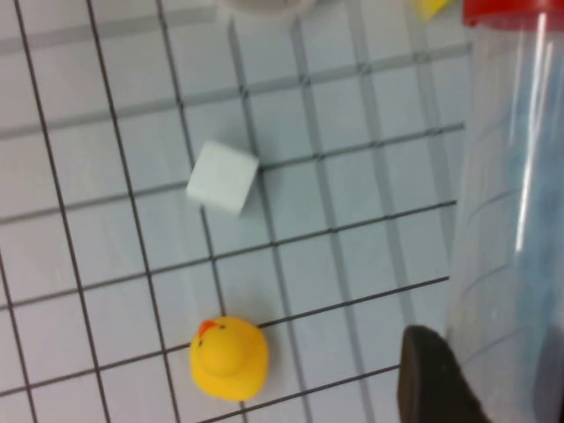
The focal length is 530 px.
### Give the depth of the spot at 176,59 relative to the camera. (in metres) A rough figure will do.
Approximately 0.36 metres

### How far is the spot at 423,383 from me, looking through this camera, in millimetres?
Approximately 87 millimetres

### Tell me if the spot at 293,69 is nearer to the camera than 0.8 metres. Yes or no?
Yes

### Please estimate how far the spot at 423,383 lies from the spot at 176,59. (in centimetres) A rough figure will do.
Approximately 32 centimetres

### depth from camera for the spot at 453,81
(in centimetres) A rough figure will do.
Approximately 40 centimetres

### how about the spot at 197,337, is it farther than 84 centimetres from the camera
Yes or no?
No

